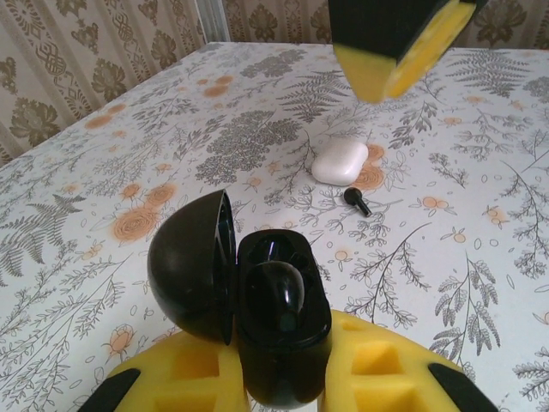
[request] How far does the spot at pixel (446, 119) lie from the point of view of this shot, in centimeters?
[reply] 37.0cm, roughly.
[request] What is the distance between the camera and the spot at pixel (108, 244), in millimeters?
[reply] Somewhere near 301mm.
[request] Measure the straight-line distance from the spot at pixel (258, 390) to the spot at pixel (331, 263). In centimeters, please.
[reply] About 18.6cm, straight-line.
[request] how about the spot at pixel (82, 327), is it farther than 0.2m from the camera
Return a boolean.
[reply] True
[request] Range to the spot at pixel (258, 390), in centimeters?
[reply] I'd say 7.0cm.
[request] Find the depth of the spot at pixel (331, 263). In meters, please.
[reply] Somewhere near 0.251m.
